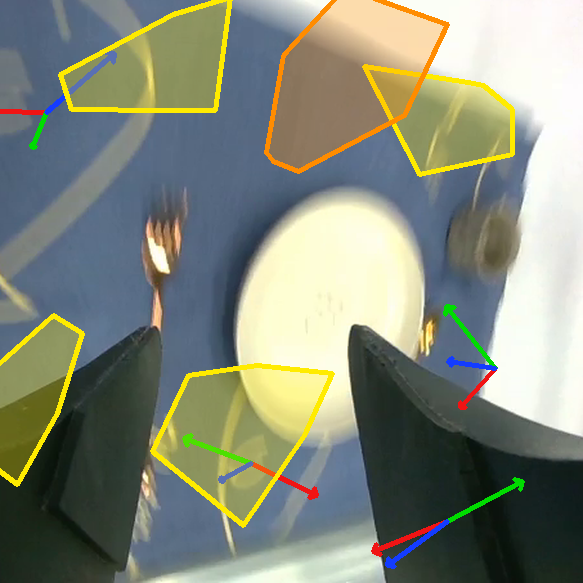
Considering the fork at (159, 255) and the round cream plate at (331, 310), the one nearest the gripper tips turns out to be the fork.
